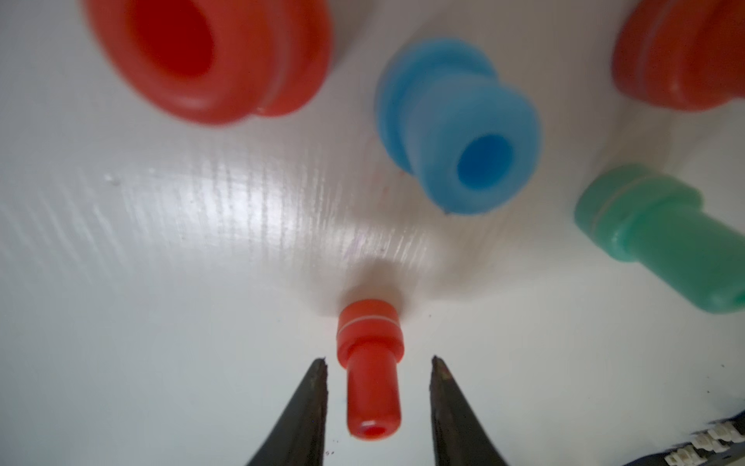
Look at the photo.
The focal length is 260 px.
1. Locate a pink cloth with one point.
I can't tell, because I don't see any pink cloth.
